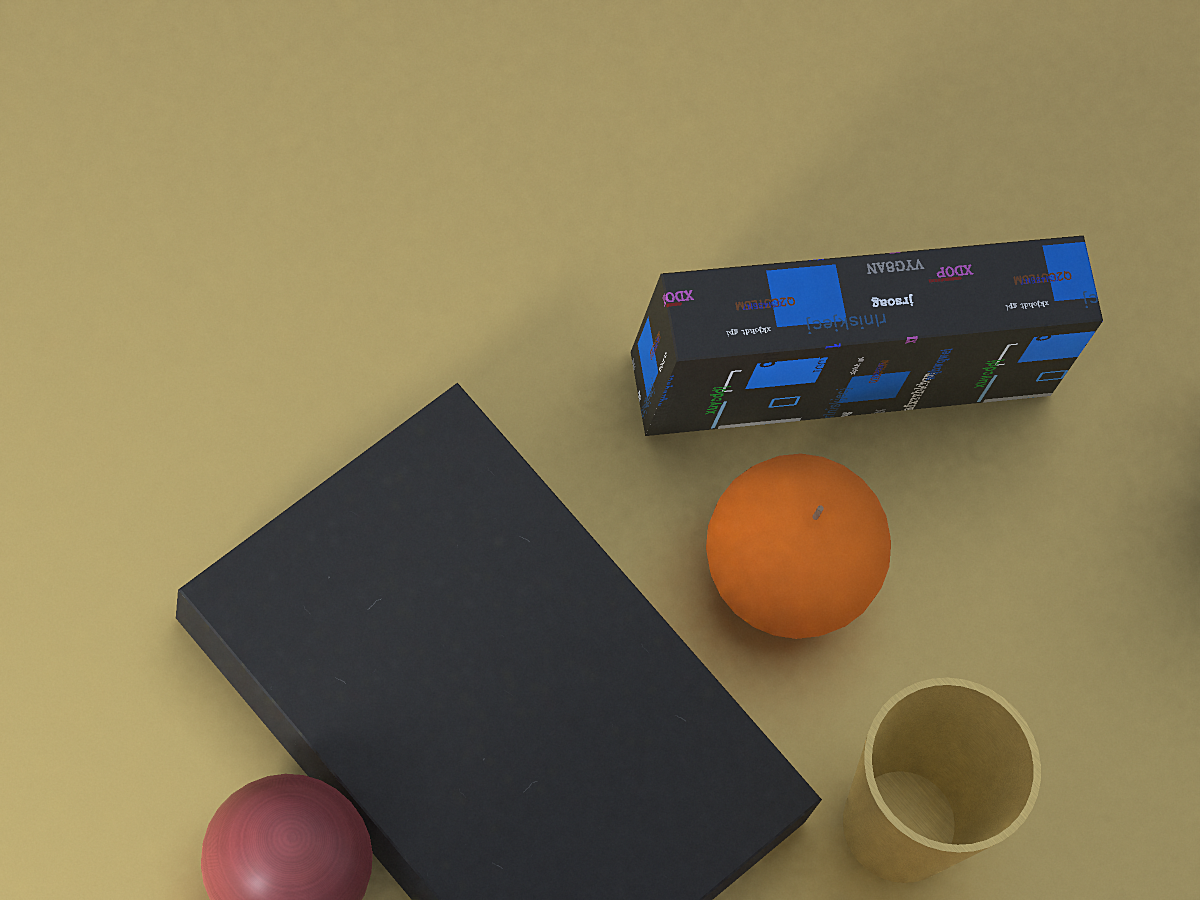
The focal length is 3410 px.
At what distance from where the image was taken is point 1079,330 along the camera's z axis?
141.8 centimetres

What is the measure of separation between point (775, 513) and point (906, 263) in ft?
0.396

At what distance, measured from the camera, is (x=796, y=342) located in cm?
138.7

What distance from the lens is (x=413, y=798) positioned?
1343 millimetres

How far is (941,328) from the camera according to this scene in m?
1.399

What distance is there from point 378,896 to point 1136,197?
470mm

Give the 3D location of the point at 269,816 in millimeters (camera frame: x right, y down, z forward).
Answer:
(-126, 140, 1305)

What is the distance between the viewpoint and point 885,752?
138.5 centimetres

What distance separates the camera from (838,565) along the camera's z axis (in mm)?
1375

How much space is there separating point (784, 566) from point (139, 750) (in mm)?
270

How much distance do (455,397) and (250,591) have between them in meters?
0.120

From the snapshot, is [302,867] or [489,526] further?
[489,526]

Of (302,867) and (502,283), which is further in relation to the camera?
(502,283)

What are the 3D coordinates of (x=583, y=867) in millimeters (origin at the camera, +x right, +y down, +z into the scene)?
(-6, 164, 1343)

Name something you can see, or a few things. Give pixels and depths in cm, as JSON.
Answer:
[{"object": "cup", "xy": [939, 779], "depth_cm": 140.6}]

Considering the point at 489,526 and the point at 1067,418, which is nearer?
the point at 489,526

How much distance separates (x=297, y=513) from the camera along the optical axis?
137.9 cm

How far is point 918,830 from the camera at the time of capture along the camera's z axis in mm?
1404
